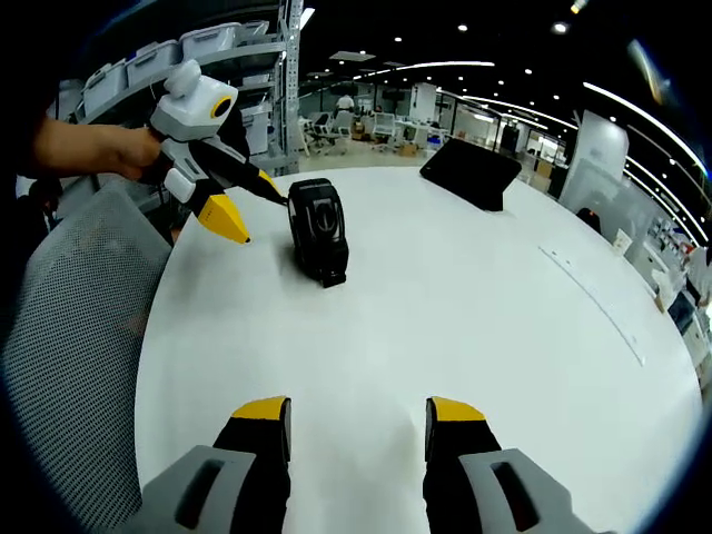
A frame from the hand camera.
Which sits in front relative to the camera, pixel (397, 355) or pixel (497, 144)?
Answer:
pixel (397, 355)
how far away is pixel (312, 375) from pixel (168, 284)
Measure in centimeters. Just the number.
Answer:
22.0
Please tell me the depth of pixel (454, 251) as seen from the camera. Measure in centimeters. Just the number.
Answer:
27.7
